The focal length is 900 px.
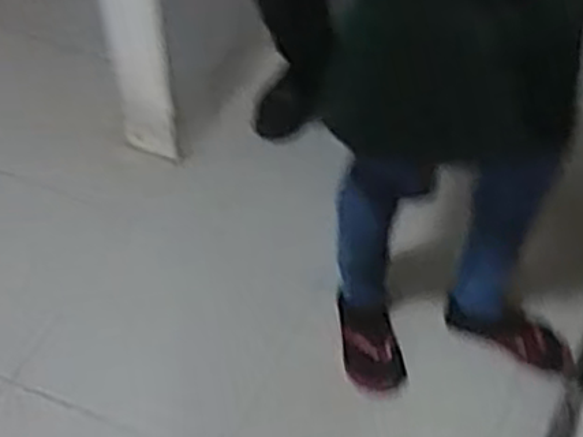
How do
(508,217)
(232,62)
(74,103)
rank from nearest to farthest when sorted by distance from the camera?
(508,217) < (232,62) < (74,103)

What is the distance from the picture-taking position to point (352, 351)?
1.563m

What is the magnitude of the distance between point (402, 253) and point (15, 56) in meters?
1.074

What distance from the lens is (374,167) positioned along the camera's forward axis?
4.652 ft

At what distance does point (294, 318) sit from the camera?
1693 mm

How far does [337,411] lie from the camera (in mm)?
1552

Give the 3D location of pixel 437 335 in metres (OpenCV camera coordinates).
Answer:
(0.262, 0.210, 1.600)

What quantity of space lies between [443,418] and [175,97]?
3.029 feet

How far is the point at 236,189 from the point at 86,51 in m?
0.503

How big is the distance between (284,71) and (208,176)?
28.2cm

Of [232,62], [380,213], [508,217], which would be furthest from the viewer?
[232,62]

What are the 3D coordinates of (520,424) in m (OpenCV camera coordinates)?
(0.381, 0.342, 1.470)

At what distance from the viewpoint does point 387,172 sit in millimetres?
1417

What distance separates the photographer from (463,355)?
1.567m

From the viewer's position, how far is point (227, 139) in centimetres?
197.2

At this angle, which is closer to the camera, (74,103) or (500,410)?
(500,410)

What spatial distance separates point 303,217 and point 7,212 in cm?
62.7

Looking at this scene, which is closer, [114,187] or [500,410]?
[500,410]

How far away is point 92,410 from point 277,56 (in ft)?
2.658

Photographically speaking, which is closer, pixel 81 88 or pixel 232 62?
pixel 232 62

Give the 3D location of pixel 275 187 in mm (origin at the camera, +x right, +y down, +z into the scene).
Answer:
(-33, -65, 1928)

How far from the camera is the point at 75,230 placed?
6.395 ft

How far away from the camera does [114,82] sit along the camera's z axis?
2080 mm
